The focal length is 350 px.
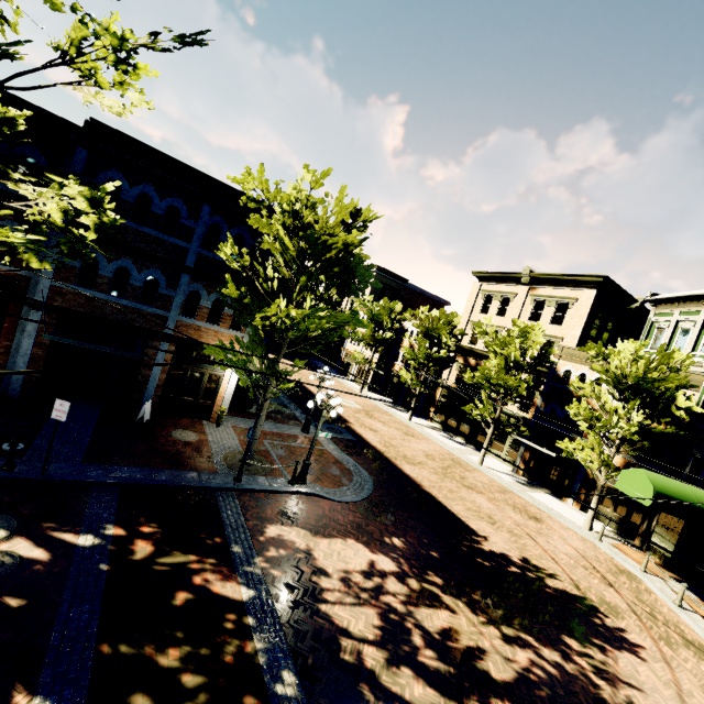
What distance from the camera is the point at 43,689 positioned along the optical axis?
15.9ft

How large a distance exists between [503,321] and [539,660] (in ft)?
83.0

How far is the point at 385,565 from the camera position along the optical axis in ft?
33.0

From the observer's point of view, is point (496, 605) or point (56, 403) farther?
point (496, 605)

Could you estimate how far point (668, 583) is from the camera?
15211 millimetres

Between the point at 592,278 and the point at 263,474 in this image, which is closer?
the point at 263,474

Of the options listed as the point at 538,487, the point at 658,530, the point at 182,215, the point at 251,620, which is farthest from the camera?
the point at 538,487

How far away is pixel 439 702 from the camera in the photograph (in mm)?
6570

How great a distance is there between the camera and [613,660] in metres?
9.38

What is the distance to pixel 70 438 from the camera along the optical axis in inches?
425

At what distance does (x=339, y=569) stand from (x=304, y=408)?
15097mm

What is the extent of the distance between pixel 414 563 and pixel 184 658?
682cm

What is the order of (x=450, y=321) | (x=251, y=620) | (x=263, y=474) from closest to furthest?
(x=251, y=620)
(x=263, y=474)
(x=450, y=321)

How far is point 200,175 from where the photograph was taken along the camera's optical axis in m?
13.3

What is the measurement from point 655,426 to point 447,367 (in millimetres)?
14686

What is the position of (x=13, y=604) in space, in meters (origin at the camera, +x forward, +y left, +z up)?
(5.78, 5.55, -4.14)

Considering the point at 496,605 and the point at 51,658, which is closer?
the point at 51,658

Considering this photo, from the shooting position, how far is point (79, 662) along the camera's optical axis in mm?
5281

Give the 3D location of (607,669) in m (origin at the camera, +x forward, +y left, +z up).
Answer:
(8.98, -6.53, -8.10)

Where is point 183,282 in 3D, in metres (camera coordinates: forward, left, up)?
(13.81, 6.63, 2.74)

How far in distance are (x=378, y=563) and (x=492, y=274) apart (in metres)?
27.9

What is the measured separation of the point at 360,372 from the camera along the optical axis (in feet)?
140

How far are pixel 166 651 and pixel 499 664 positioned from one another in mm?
7053
